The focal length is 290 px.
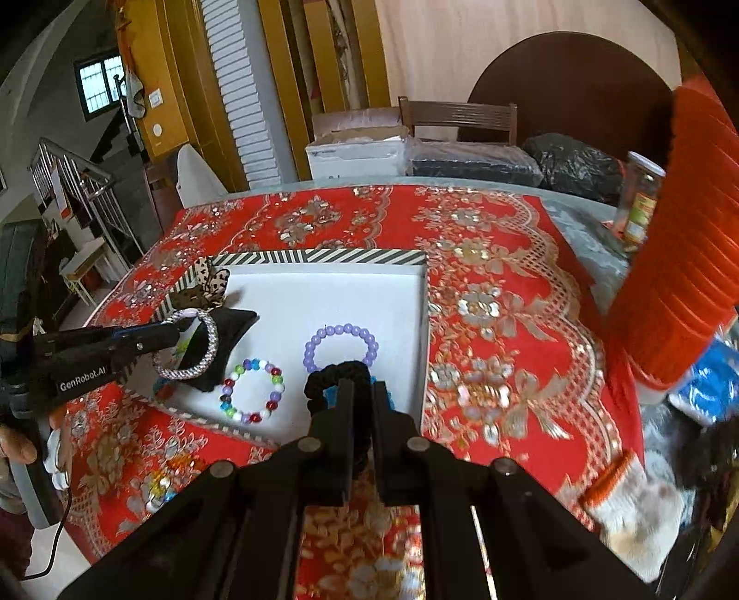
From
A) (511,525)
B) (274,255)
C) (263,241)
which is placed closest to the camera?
(511,525)

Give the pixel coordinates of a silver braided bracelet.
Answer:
(202,355)

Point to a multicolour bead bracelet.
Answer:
(251,390)

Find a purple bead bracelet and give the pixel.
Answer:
(339,344)

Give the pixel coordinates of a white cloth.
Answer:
(647,507)

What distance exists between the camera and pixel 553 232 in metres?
0.359

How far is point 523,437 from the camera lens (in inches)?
7.27

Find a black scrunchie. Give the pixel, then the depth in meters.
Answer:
[334,371], 0.143 meters

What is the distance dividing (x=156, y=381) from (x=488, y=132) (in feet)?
3.741

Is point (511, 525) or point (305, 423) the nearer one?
point (511, 525)

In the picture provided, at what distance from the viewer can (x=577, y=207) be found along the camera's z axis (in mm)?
433

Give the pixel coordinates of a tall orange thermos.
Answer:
[693,240]

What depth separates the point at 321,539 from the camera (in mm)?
156

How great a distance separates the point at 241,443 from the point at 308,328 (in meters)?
0.136

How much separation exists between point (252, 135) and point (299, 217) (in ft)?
2.766

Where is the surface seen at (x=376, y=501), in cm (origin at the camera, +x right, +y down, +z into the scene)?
(1.4, 13.4, 17.3)

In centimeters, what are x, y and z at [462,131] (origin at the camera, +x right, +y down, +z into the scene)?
(41.4, -72.8, 88.7)

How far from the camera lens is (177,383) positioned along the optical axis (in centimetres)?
26.2

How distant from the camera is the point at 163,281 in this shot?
1.392 feet

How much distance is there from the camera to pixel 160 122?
836 mm

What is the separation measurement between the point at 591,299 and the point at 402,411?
26.0cm

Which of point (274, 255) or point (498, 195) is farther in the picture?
point (498, 195)

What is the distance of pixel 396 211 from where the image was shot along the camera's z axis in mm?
454
